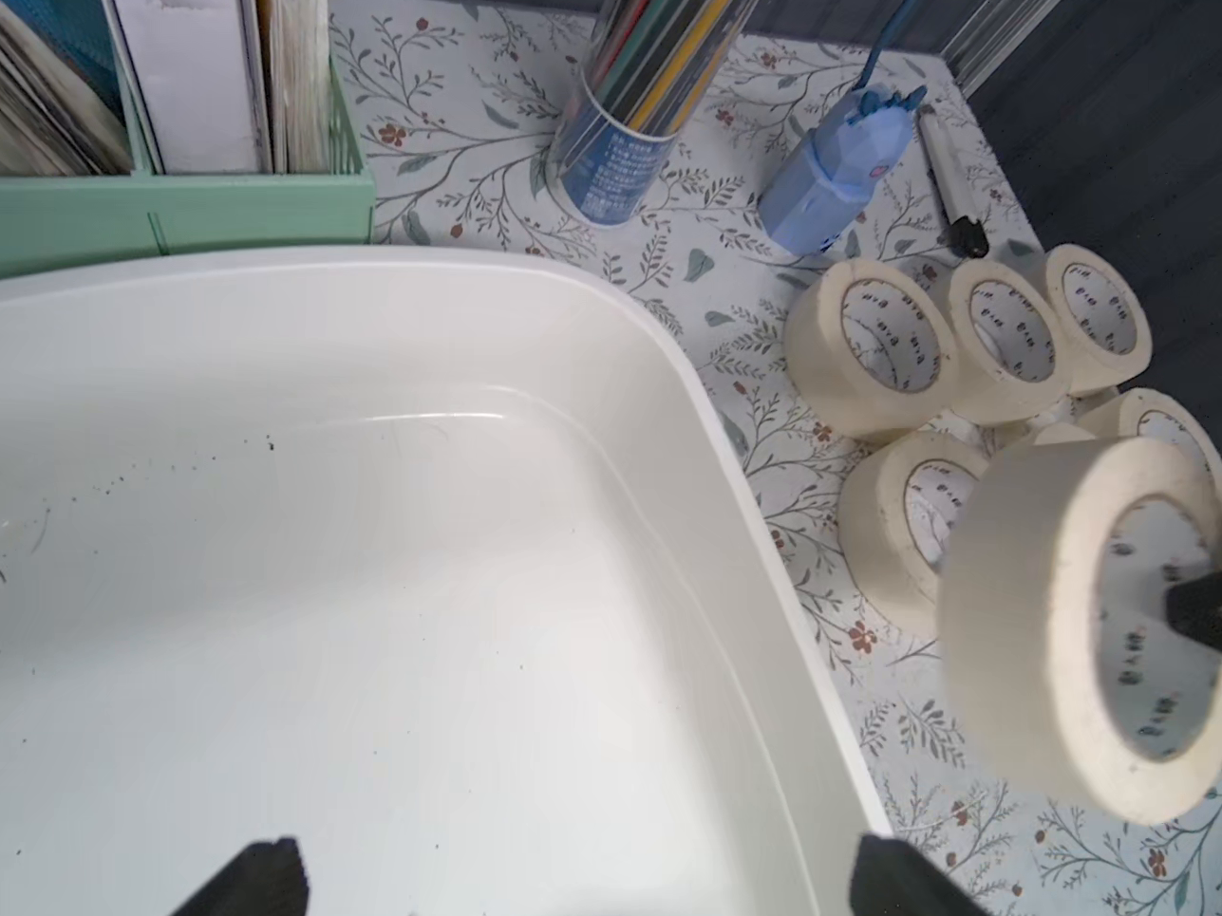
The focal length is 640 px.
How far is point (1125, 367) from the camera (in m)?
0.498
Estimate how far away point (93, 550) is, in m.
0.263
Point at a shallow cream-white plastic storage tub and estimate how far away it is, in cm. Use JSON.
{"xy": [143, 565], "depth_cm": 26.7}
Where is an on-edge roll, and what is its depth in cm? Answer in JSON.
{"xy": [903, 497], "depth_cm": 37.9}
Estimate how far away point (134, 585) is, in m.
0.264
